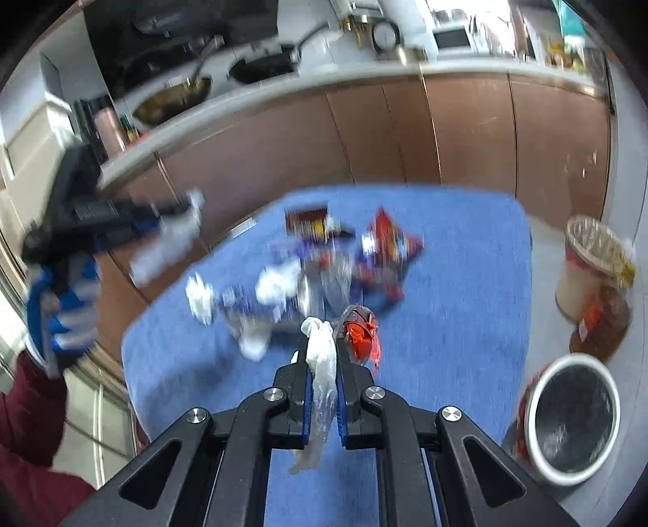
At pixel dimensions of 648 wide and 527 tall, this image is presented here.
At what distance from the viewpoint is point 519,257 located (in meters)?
0.253

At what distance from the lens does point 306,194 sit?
2.017 feet

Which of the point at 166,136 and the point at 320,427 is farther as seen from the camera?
the point at 166,136

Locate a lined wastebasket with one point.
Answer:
(589, 263)

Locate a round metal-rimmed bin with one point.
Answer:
[569,411]

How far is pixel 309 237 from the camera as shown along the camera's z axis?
364 millimetres

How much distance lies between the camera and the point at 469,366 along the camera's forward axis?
18.9cm

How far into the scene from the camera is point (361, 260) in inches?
10.55

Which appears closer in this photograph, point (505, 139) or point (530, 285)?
point (530, 285)

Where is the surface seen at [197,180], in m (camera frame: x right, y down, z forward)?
(-0.337, -0.279, 0.581)

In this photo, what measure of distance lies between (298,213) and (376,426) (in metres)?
0.329

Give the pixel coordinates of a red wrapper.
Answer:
(360, 330)

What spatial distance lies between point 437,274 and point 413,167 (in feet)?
3.145

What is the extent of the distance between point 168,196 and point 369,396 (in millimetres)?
694

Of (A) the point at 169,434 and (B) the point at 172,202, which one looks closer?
(A) the point at 169,434

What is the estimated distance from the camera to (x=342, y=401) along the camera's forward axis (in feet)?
0.253

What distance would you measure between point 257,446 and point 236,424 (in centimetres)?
1.1

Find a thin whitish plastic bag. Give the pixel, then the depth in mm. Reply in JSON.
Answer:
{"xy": [321, 377], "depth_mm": 100}

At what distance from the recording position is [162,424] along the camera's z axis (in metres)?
0.230

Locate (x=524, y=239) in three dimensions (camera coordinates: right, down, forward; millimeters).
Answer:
(300, -63, 269)

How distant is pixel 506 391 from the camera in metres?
0.155
